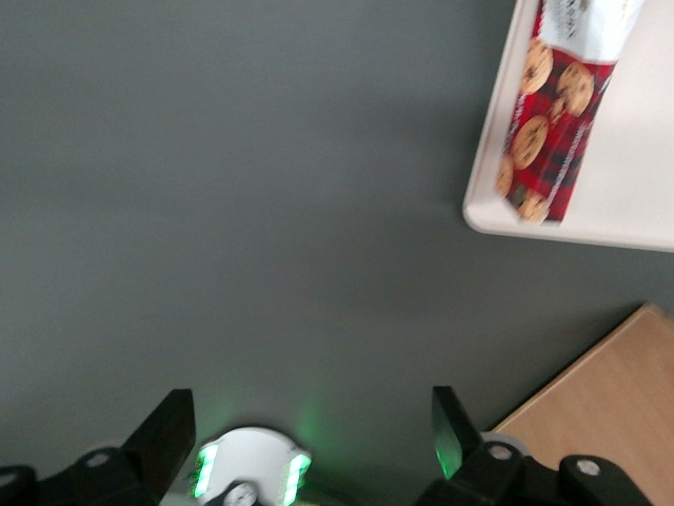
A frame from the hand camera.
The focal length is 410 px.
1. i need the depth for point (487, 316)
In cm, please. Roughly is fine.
54cm
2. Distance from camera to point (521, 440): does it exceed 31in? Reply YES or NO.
NO
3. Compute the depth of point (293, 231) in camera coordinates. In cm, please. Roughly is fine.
49cm
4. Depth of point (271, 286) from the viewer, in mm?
539mm
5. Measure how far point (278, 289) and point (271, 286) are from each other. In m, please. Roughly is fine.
0.01m
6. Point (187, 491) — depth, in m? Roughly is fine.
0.81m
